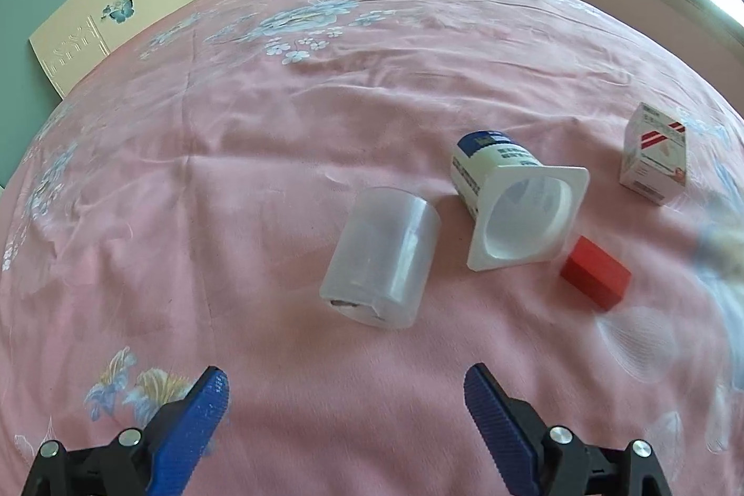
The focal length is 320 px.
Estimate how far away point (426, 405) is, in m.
0.144
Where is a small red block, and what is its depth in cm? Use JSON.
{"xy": [589, 269], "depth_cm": 13.9}
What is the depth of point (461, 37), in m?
0.290
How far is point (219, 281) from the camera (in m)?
0.196
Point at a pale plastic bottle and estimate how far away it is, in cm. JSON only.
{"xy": [375, 279], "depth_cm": 14.0}
